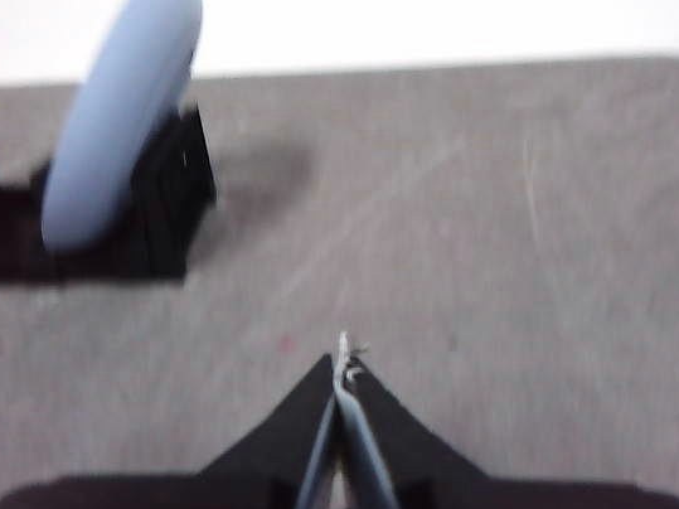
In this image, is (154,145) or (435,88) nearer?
(154,145)

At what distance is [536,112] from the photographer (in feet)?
1.86

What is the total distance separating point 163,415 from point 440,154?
13.04 inches

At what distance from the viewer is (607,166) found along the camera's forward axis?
0.46 metres

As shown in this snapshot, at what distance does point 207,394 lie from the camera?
0.28m

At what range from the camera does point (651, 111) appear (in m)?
0.55

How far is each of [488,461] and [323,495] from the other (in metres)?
0.16

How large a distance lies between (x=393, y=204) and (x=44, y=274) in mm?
243

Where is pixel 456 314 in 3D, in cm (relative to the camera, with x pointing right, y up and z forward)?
(6.7, -3.4, 32.3)

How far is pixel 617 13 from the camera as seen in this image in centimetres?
69.8

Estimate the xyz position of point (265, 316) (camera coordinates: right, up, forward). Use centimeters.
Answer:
(-4.3, -3.6, 33.0)

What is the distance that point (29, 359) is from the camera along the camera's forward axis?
308 millimetres

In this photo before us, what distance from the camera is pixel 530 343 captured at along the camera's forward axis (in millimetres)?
300

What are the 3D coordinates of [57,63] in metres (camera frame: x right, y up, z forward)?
(-0.365, 0.247, 0.742)

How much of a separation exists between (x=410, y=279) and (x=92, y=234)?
188 millimetres

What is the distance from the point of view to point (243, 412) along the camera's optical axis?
0.27 meters

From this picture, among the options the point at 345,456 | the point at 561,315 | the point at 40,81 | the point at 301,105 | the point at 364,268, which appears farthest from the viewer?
the point at 40,81

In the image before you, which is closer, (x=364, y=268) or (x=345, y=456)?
(x=345, y=456)

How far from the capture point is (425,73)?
0.70m

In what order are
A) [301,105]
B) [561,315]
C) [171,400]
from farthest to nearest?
[301,105] > [561,315] > [171,400]

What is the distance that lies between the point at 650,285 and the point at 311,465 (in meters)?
0.31

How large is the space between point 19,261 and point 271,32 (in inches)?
18.55
